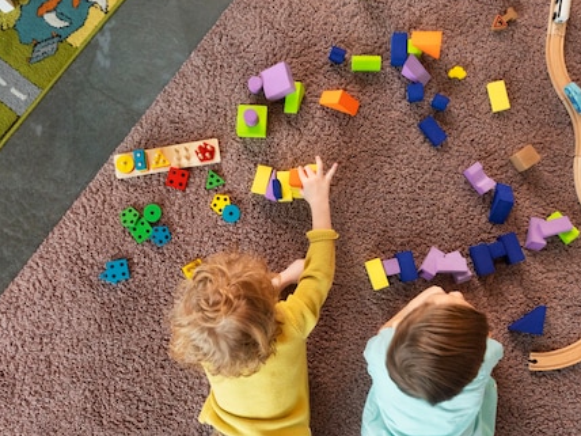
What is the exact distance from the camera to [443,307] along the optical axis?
87 centimetres

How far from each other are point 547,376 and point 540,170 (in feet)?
1.20

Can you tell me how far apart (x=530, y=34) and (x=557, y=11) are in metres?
0.06

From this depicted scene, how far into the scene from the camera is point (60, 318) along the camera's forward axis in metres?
1.18

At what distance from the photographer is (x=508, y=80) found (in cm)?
117

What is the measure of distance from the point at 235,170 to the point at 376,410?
0.49m

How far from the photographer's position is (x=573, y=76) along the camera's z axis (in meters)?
1.18

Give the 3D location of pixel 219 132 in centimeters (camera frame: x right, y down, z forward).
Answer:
(-13, -16, 118)

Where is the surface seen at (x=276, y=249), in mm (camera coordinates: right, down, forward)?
(-26, 56, 1161)

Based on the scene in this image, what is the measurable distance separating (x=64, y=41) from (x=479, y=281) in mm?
885

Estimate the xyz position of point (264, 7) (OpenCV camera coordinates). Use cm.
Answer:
(-5, -39, 120)

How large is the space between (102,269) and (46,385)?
0.23 meters

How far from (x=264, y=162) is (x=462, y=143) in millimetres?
359

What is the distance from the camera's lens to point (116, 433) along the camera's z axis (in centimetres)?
117

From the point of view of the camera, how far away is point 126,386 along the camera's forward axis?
46.0 inches

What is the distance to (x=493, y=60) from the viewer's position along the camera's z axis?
3.86ft

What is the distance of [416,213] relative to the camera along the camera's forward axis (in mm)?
1158

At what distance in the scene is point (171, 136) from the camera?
46.7 inches
